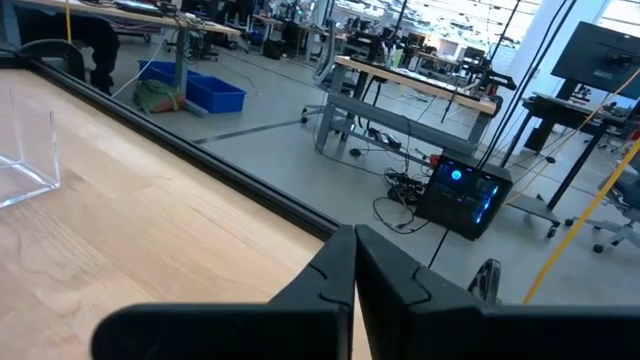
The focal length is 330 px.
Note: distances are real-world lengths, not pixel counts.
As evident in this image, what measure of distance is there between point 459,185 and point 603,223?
1.619 meters

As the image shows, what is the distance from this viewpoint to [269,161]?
96.66 inches

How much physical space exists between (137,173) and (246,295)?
8.20 inches

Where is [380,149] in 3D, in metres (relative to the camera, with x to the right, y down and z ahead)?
(0.614, -0.342, 3.347)

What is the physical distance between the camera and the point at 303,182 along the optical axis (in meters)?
2.293

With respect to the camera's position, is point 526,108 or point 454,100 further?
point 526,108

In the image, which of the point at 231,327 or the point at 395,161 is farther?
the point at 395,161

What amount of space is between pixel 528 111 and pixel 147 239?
2977mm

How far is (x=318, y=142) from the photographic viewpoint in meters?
2.905

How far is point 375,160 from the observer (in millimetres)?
3056

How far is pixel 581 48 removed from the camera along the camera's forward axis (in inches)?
86.81

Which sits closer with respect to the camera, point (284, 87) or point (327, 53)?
point (327, 53)

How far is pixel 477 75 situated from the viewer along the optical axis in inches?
112.98

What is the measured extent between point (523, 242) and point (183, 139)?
8.431ft

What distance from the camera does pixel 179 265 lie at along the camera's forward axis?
263 millimetres

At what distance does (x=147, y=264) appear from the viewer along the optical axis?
10.05 inches

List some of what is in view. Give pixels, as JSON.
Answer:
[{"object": "clear cup", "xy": [25, 150]}]

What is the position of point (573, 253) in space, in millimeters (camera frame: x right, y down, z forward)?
(1879, 528, 2378)
